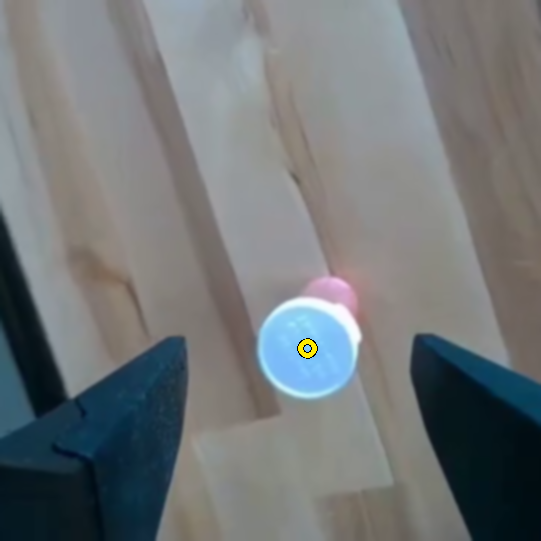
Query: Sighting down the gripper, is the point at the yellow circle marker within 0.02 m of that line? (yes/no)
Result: Yes
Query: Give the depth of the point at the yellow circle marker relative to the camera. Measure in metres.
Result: Around 0.127 m
